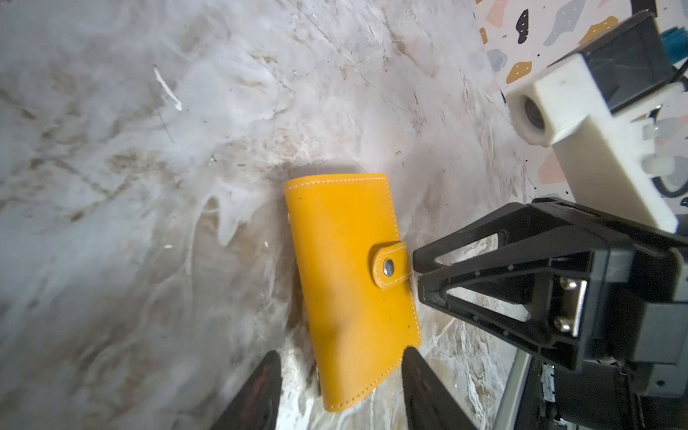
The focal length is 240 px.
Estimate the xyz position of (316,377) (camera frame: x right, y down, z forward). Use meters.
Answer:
(-0.014, 0.078, 0.123)

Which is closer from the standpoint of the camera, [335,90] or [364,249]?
[364,249]

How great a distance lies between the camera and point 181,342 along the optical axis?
0.092 metres

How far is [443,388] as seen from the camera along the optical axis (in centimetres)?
7.1

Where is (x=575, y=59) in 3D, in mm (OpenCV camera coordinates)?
(98, -62, 109)

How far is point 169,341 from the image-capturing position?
0.090 metres

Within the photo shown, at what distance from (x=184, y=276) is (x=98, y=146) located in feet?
0.179

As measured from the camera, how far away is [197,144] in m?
0.112

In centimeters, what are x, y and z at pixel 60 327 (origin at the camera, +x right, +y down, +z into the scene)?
(-9.0, 3.3, 7.5)

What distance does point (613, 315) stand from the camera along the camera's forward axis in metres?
0.110

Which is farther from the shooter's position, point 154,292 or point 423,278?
point 423,278

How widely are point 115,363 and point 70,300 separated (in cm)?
2.4

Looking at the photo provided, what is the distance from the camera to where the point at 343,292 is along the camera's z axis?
11.8 cm

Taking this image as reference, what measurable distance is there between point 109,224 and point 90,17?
0.077 meters

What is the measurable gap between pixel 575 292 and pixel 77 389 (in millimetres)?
193

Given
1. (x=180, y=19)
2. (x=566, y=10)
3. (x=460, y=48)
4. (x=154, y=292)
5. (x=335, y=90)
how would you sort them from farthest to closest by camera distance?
(x=566, y=10)
(x=460, y=48)
(x=335, y=90)
(x=180, y=19)
(x=154, y=292)

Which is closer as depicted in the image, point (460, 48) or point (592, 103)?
point (592, 103)

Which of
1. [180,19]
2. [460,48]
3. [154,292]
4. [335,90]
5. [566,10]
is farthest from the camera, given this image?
[566,10]

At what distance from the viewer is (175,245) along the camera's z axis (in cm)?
9.9

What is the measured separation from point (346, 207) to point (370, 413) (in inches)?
4.40

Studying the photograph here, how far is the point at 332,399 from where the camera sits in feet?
0.361

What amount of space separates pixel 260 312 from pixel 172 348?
3.5 centimetres

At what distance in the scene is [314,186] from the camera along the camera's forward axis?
0.120 metres
